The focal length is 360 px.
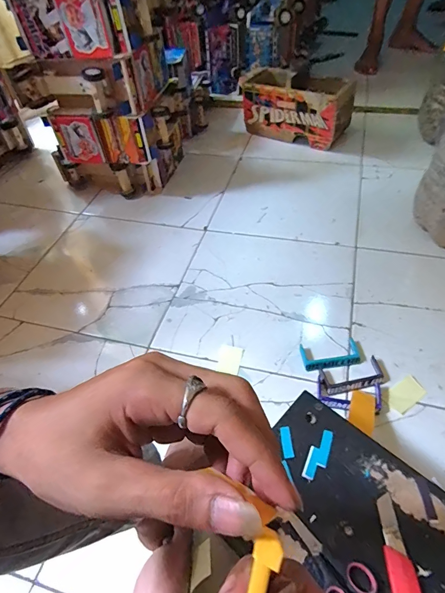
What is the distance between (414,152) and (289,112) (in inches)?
15.71

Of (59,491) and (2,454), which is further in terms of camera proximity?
(2,454)

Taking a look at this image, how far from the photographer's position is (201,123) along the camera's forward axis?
53.82 inches

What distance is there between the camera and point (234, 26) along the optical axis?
1249mm

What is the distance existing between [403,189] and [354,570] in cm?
93.5

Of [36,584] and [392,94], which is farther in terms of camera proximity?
[392,94]

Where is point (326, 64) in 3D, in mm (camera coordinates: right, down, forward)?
(436, -979, 1532)

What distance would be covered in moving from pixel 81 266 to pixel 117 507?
0.865 metres

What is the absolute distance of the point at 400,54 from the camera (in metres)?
1.664

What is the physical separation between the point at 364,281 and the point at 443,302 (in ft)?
0.523

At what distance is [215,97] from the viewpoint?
57.49 inches

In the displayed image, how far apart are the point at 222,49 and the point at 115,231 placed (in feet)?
2.657

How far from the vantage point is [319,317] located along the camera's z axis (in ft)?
2.509

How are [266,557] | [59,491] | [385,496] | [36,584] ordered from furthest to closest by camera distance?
1. [36,584]
2. [385,496]
3. [59,491]
4. [266,557]

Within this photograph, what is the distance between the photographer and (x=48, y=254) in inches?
38.28

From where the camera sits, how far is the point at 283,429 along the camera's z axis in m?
0.488

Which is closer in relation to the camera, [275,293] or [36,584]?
[36,584]

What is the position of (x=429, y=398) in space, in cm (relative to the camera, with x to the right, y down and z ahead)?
(36.1, 17.9, 63.4)

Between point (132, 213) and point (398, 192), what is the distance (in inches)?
29.99

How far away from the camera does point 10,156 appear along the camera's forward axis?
4.110ft

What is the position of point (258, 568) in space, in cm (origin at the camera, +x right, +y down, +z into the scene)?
(1.4, 10.8, 14.5)

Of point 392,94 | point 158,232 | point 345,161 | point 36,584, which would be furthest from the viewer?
point 392,94

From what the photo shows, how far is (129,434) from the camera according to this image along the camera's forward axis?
0.564 ft
